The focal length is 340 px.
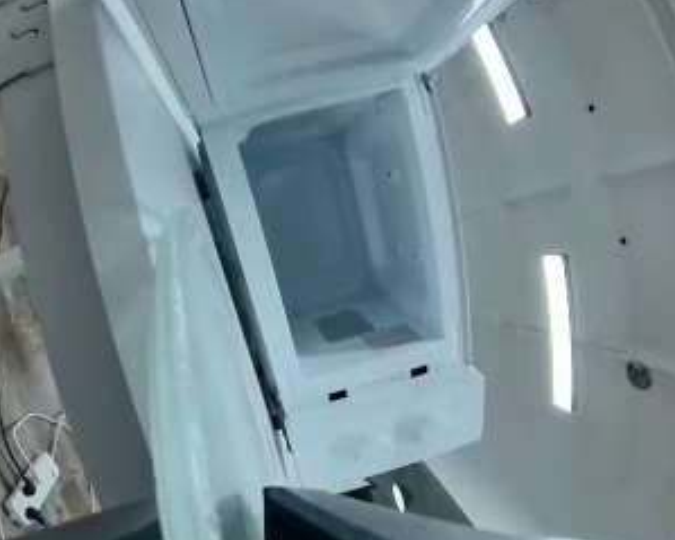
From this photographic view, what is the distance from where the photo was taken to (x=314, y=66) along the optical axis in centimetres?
26.9

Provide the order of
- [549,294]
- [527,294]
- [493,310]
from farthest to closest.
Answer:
[493,310]
[527,294]
[549,294]

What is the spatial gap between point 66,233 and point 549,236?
397.7cm

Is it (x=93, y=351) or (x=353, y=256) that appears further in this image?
(x=353, y=256)

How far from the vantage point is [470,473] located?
3.410m

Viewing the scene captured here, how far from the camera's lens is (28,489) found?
1.709 ft

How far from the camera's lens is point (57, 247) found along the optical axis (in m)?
0.115

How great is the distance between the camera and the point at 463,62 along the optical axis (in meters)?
3.643

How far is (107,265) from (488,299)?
4.790 meters

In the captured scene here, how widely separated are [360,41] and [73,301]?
0.271 metres

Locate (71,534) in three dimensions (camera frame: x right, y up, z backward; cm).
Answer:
(-5.9, -6.2, -4.8)

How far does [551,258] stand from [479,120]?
205.4cm

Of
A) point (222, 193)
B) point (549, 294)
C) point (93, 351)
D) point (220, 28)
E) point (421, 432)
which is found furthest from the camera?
point (549, 294)

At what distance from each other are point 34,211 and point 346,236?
1.717 ft

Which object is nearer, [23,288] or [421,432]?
[421,432]

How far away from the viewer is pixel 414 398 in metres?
0.378

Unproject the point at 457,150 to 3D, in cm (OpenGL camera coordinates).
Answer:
(154.1, 151.4, -438.5)

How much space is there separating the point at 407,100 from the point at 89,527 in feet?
1.312

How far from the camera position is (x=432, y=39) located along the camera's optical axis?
261 millimetres

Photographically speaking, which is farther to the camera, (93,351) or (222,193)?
(222,193)

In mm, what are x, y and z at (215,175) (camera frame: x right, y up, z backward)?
(-113, 94, -310)

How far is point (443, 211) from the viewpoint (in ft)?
1.239

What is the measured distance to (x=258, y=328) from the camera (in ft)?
1.155
